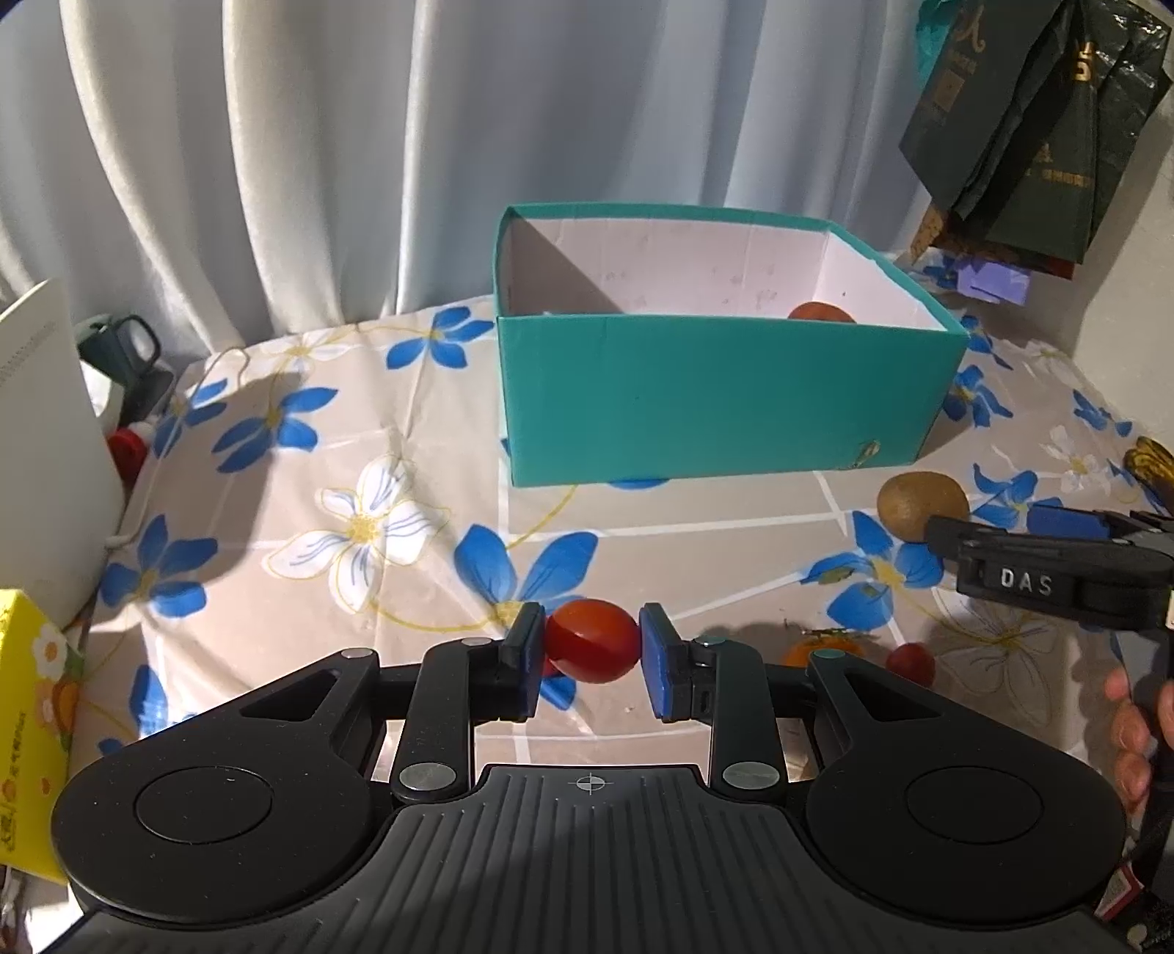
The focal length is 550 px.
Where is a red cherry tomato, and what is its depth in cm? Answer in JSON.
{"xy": [593, 641], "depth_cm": 13.4}
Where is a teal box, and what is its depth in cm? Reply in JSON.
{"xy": [654, 352], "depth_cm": 26.2}
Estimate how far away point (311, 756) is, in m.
0.060
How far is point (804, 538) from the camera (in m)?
0.296
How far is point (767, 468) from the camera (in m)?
0.330
